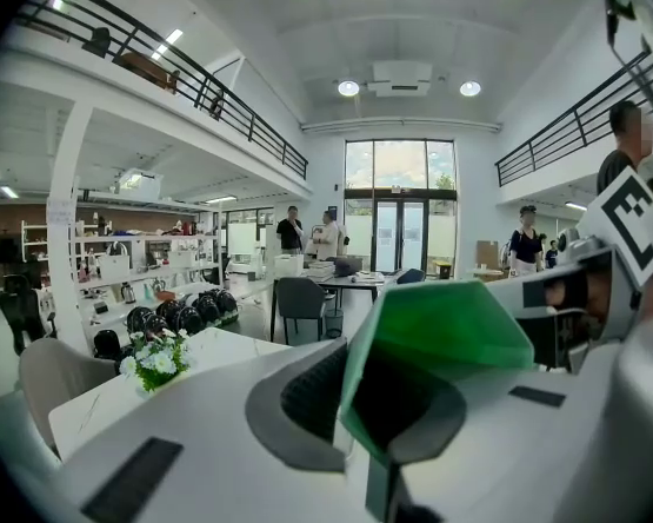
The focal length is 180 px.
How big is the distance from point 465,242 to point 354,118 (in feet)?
16.474

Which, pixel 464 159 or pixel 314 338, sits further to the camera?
pixel 464 159

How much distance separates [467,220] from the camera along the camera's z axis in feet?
13.282

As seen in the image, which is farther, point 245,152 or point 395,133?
point 395,133

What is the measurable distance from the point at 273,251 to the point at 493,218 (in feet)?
21.951

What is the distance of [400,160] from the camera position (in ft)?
15.168

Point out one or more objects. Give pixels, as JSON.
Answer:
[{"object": "green cup", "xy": [439, 337]}]

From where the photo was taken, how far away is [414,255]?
4884 millimetres

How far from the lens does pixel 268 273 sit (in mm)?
5612

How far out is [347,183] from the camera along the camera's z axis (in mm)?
5203

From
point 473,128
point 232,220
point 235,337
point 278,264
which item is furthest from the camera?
point 232,220

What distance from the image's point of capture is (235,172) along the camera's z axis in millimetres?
3548

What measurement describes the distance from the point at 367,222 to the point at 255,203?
3.959m

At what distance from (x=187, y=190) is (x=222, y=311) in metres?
4.635

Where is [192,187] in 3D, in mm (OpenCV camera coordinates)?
(-3948, -2064, 4352)

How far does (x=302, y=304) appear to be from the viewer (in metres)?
1.568

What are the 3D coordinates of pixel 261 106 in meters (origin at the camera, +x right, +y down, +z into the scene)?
(-1.607, -3.559, 3.230)

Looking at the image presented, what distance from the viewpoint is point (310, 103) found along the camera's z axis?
4.560 m
